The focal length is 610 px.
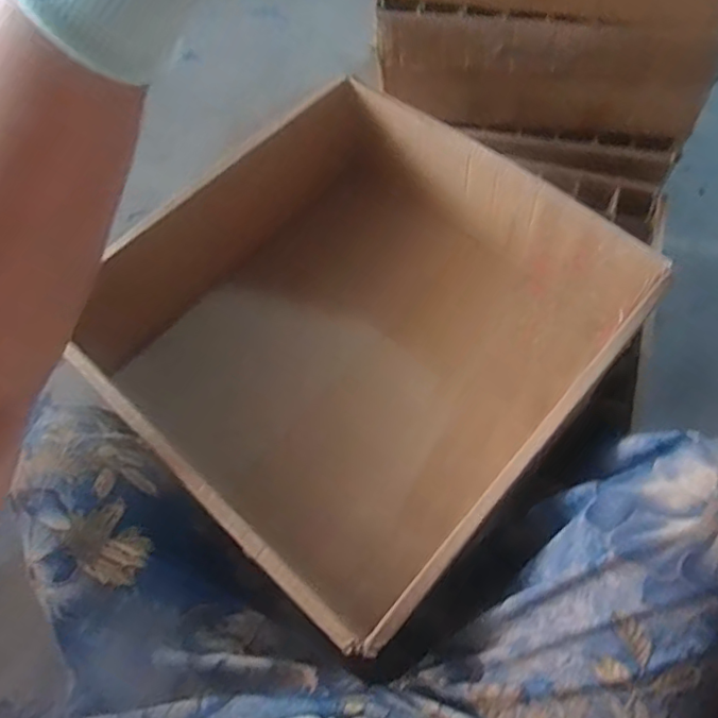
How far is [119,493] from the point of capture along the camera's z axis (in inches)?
23.22

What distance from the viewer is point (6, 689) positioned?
2.997 feet

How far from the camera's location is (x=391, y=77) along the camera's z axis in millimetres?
981

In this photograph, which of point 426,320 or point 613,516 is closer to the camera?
point 613,516

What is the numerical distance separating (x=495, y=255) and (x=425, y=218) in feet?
0.37

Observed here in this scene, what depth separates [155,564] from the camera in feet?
1.92

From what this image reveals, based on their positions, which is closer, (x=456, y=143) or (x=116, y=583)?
(x=116, y=583)

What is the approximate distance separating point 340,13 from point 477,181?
1.18 m

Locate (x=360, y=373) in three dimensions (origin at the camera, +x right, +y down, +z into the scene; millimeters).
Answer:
(3, 19, 829)

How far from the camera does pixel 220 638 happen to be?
22.82 inches

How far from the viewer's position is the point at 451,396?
2.577 feet

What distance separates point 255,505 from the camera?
0.79m

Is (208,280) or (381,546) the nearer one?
(381,546)

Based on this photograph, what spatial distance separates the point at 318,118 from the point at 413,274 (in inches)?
10.45

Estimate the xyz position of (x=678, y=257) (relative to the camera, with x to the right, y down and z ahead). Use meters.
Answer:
(0.622, -0.198, 1.141)

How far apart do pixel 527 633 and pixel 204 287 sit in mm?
622

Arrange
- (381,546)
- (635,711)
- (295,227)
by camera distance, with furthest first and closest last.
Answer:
(295,227), (381,546), (635,711)

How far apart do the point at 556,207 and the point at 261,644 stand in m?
0.59

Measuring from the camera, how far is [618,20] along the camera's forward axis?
0.82 meters

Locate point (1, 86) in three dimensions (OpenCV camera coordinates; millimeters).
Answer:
(-113, -86, 194)

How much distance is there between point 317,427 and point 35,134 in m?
0.64

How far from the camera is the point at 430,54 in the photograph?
90.8 centimetres

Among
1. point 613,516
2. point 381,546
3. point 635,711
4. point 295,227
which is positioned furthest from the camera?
point 295,227
